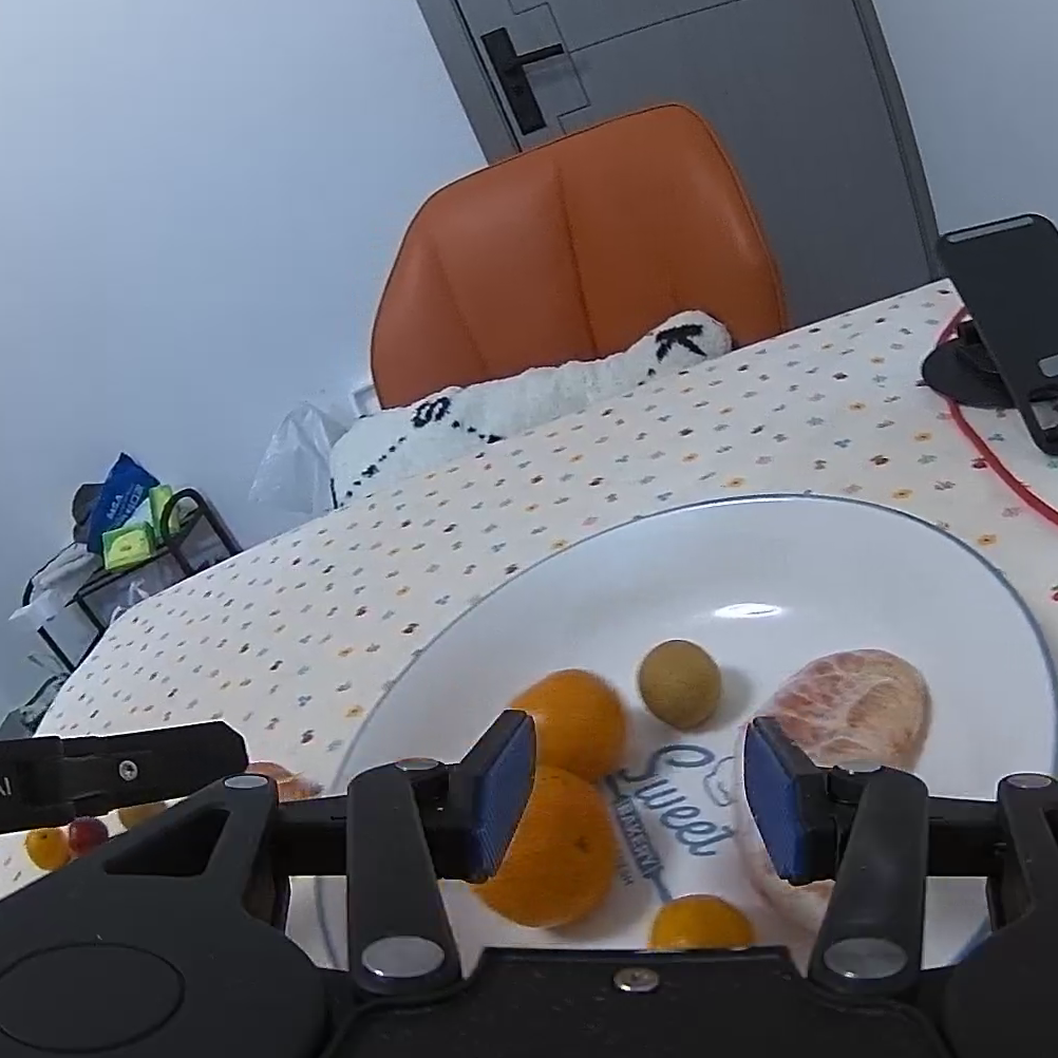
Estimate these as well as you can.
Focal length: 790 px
Going by the photo, to move the white plate near <786, 581> to where the big orange near <574, 710> is, would you go right or left?
Left.
Is the small brown-green round fruit near <675, 676> too wide for a 1.2cm grip?
Yep.
